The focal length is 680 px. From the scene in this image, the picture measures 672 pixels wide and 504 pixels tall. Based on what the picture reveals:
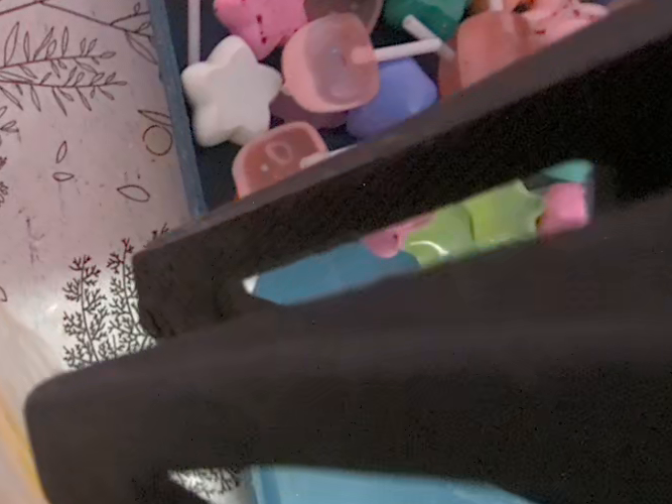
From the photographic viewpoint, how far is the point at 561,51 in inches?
3.25

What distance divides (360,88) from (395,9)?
0.026 metres

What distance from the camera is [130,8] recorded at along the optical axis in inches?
6.28

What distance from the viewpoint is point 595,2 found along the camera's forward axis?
0.210m

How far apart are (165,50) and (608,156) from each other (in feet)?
0.328

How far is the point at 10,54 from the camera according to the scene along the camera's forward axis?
14.3 cm

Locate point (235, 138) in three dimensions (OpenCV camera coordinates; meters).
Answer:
(-0.023, -0.025, 0.159)

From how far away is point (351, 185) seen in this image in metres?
0.091

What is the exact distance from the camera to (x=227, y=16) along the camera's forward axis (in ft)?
0.524

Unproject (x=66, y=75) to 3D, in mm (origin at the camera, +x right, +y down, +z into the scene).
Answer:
(-63, -40, 150)

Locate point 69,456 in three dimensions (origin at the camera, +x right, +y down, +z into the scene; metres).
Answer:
(-0.031, 0.023, 0.078)

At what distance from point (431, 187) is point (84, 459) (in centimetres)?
5.1

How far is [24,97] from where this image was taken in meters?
0.144

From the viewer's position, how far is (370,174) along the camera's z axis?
0.090 meters

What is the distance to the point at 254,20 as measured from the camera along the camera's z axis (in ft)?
0.523
